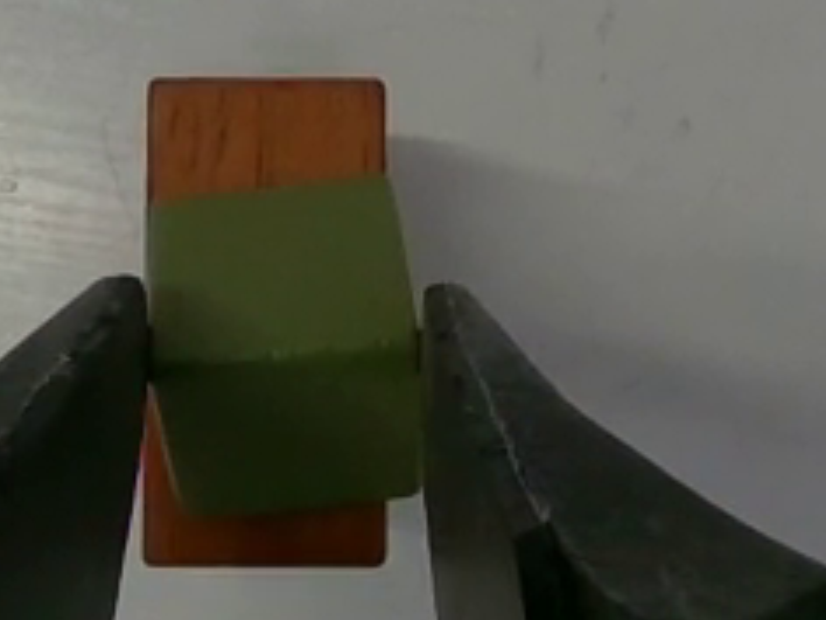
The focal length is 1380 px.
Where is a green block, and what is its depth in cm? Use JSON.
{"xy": [288, 387], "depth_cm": 14.8}
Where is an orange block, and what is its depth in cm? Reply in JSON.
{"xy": [218, 134], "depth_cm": 16.9}
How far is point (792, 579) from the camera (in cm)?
7.2
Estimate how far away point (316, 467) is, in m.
0.157
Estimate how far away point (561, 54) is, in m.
0.246
